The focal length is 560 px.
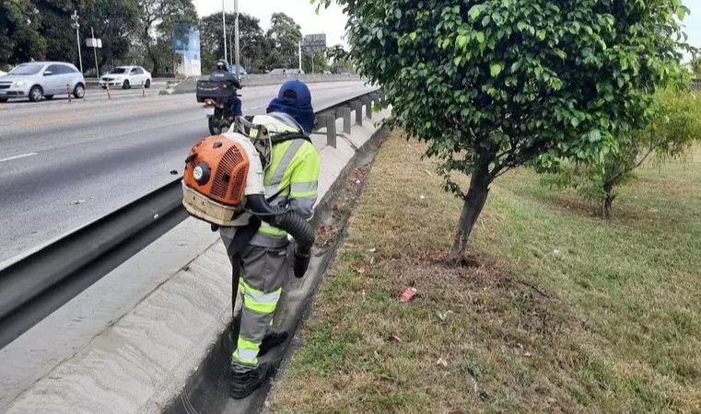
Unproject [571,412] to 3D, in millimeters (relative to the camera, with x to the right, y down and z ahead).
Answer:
(1149, 1070, 2924)

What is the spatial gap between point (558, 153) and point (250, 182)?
7.37 feet

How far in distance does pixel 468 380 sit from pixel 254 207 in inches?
59.0

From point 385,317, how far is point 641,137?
258 inches

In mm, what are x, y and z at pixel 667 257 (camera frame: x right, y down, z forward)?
(3617, 573, 6422)

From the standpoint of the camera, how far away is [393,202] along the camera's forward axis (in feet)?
22.3

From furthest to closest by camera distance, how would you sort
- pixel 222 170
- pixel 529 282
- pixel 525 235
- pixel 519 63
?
pixel 525 235, pixel 529 282, pixel 519 63, pixel 222 170

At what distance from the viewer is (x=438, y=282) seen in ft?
14.3

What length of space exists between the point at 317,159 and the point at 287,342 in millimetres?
1271

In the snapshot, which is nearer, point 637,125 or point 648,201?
point 637,125

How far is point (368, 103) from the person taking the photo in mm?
13656

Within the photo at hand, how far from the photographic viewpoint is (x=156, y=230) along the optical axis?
10.3ft

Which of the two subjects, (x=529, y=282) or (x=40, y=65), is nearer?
(x=529, y=282)

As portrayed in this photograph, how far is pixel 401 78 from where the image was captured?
3998mm

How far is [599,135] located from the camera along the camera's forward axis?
354cm

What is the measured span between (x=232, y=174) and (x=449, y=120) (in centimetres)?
200

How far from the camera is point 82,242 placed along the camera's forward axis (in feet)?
7.80

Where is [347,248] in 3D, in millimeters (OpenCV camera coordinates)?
(-25, 379, 5090)

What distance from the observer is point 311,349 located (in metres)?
3.38

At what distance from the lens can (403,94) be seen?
4.15 m

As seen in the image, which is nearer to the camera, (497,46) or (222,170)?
(222,170)

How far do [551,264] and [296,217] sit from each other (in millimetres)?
3427

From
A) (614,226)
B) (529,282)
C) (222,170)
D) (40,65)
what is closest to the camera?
(222,170)
